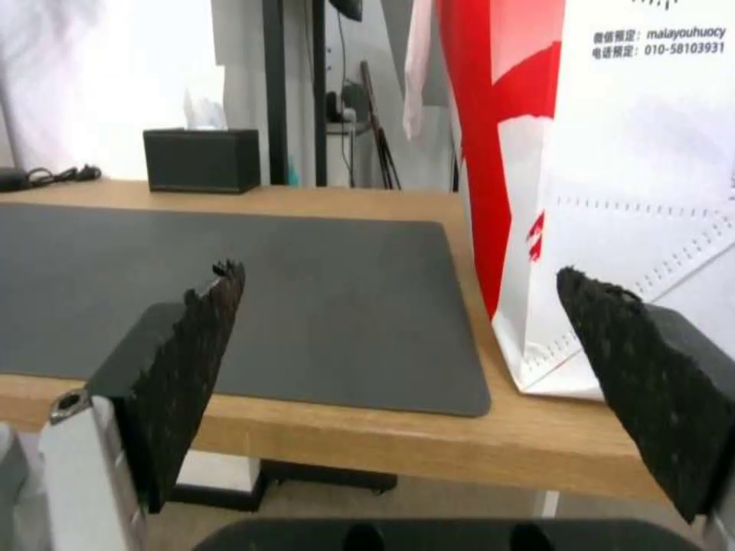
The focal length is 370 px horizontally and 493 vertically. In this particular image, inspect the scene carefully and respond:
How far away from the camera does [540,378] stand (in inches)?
9.40

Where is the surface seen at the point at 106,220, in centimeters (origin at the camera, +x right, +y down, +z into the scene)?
(-42.7, -7.3, 59.4)

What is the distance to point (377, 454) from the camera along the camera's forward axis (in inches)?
9.27

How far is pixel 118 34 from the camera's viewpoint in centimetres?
83.8

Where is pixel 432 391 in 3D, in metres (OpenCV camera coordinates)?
(0.043, 0.059, 0.264)

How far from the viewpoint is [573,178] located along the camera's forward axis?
0.210 m

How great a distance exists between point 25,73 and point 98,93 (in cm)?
18.1

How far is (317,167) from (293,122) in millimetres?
335

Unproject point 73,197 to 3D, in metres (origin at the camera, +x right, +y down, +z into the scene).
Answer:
(-0.590, -0.122, 0.728)

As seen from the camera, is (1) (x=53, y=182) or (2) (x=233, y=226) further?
(1) (x=53, y=182)

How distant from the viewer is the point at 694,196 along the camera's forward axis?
0.641 ft

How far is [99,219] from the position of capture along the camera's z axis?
0.593 m

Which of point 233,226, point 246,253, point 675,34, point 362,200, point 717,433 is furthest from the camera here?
point 362,200

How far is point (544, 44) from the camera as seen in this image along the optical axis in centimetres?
20.4

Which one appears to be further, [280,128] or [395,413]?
[280,128]

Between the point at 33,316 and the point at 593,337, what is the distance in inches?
17.73

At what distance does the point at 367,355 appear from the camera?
0.996 ft

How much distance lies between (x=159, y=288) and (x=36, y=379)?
133 mm

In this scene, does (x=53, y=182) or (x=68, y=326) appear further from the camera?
(x=53, y=182)

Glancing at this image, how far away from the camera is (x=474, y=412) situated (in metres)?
0.244

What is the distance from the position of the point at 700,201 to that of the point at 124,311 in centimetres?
44.8

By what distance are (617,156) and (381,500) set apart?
116.1cm

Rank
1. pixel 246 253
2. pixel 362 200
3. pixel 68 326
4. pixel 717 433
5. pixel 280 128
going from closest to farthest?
1. pixel 717 433
2. pixel 68 326
3. pixel 246 253
4. pixel 362 200
5. pixel 280 128
